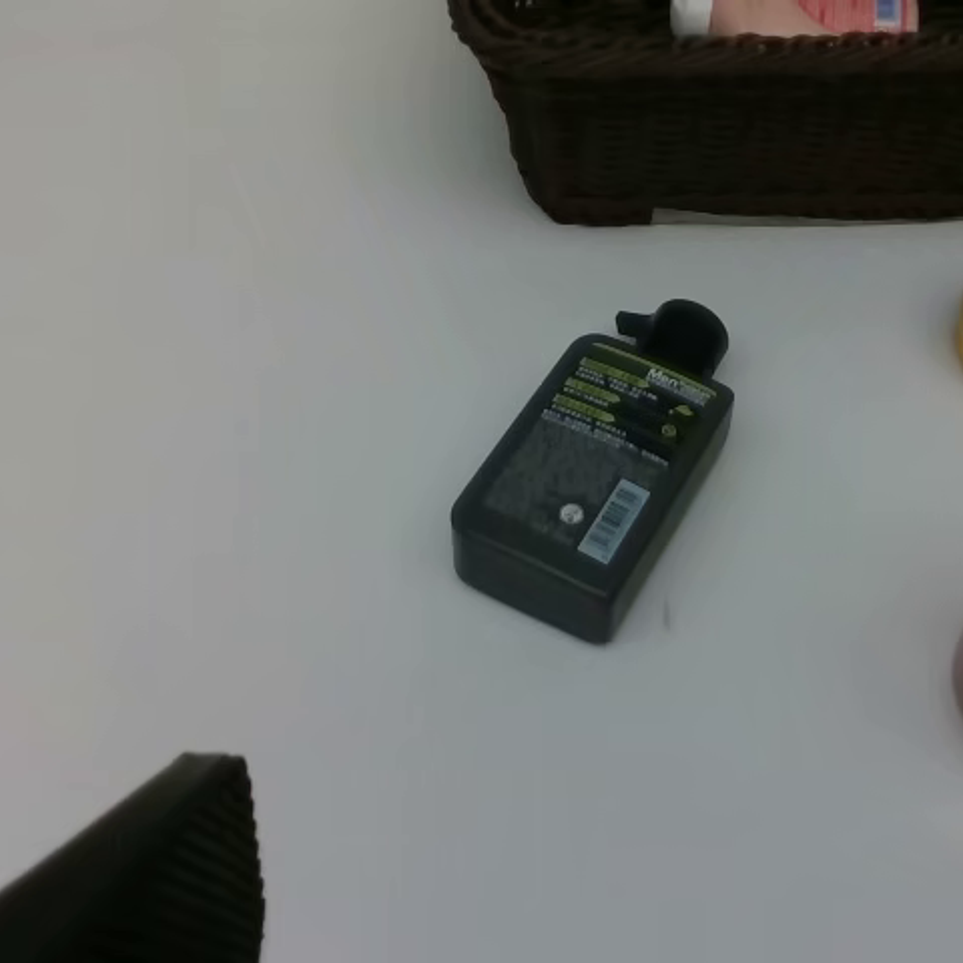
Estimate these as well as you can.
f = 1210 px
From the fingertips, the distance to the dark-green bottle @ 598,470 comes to 11.3 inches.
